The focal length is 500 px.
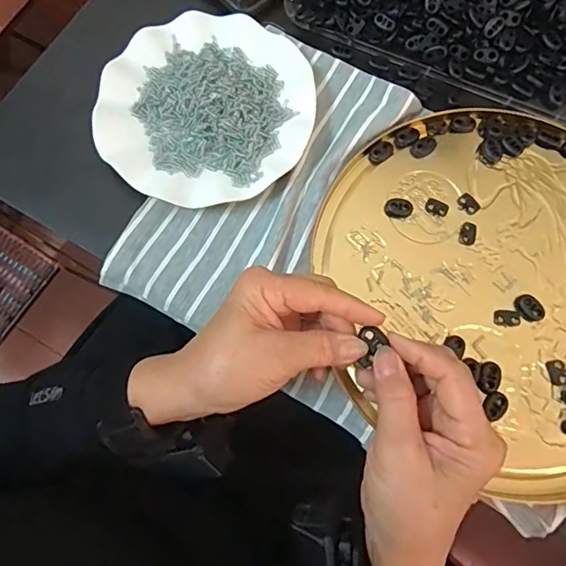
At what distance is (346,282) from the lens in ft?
1.34

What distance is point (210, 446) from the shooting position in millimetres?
367

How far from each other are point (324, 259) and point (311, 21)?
227 mm

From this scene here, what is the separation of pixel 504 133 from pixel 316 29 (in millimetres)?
195

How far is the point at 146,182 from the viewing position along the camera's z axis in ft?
1.29

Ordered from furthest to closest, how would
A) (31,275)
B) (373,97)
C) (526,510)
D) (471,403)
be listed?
(31,275) → (373,97) → (526,510) → (471,403)

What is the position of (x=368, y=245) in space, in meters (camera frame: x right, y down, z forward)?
(0.070, -0.033, 0.413)

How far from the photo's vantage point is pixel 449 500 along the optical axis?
0.29 m

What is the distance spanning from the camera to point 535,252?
417 millimetres

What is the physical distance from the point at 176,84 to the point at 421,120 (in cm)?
22.1

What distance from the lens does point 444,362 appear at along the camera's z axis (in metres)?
0.31

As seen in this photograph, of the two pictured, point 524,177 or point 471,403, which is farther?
point 524,177

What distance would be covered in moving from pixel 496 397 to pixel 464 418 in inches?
4.48

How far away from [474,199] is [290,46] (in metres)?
0.21

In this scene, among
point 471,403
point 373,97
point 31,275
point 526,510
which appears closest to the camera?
point 471,403

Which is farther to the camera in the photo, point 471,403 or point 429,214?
point 429,214

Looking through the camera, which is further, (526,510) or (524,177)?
(524,177)

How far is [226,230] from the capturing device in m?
0.41

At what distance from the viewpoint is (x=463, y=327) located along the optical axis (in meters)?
0.41

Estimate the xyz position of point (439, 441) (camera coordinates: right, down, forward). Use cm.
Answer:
(8.6, 8.4, 29.9)

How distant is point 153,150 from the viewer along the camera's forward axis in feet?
1.34

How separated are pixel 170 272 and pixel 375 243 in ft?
0.55

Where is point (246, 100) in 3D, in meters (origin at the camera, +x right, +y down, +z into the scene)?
(-0.031, -0.158, 0.411)
